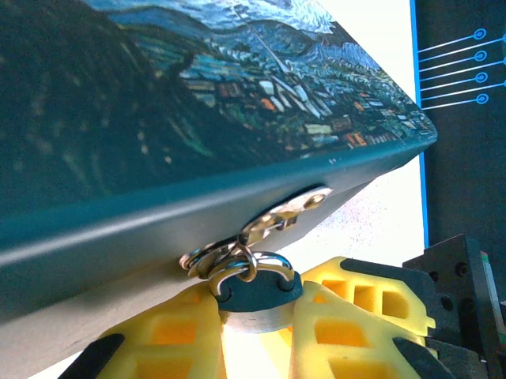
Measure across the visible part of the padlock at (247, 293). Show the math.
Real size: about 2.2 cm
Edge pixels: (217, 299), (301, 285)
Size in pixels = sqrt((301 - 217)^2 + (299 - 285)^2) = 85 px
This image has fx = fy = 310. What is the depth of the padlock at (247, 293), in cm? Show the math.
Depth = focal length * real size / size in pixels = 310 * 2.2 / 85 = 8.0 cm
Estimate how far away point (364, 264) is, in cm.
12.8
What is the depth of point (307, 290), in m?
0.08
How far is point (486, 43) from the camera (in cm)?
52.3
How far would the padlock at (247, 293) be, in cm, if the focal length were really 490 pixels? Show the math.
Depth = focal length * real size / size in pixels = 490 * 2.2 / 85 = 12.7 cm
